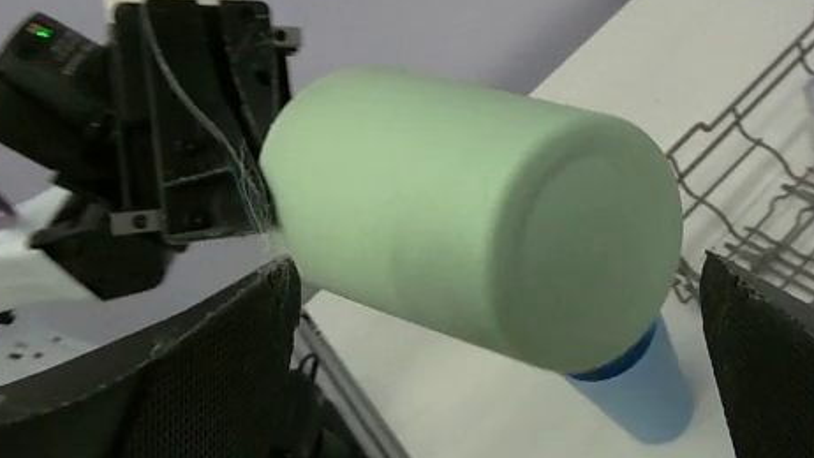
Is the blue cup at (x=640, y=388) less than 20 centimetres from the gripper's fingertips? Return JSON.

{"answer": false}

